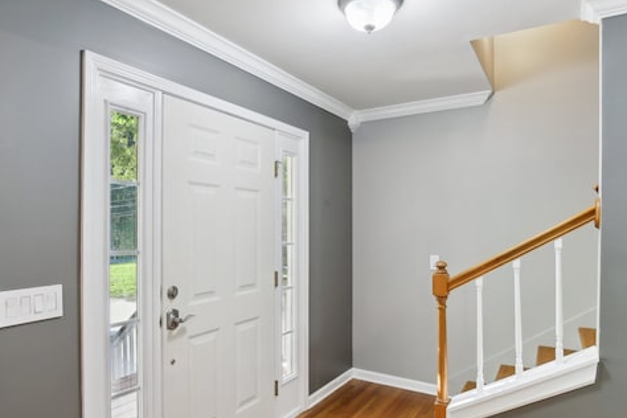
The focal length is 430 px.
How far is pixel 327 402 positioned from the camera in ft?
11.0

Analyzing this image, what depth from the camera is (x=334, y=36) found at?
2.33 metres

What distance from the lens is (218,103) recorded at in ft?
7.86

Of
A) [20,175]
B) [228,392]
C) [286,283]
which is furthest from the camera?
[286,283]

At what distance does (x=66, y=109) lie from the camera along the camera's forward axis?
1.67 m

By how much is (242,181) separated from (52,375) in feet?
4.51

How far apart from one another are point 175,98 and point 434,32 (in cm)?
141

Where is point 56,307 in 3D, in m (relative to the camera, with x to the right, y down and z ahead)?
(-0.98, 0.38, 1.63)

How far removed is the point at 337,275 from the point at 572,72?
236 centimetres

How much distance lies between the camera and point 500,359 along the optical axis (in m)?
3.29

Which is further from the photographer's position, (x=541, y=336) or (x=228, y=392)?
(x=541, y=336)

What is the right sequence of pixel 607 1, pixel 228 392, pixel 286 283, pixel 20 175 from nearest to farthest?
pixel 20 175, pixel 607 1, pixel 228 392, pixel 286 283

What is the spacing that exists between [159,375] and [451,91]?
278 cm

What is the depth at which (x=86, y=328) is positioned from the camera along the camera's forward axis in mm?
1716

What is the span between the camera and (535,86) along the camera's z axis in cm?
322

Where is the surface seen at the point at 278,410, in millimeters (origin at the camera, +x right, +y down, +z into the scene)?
(-239, 1375, 2909)

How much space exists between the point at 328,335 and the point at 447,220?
1.36 meters

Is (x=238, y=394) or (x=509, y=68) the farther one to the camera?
(x=509, y=68)

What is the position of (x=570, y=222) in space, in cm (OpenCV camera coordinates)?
(127, 7, 211)

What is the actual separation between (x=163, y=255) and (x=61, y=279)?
0.50 m

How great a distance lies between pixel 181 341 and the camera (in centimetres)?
218

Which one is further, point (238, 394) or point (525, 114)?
point (525, 114)

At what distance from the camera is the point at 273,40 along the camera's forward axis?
7.85 feet
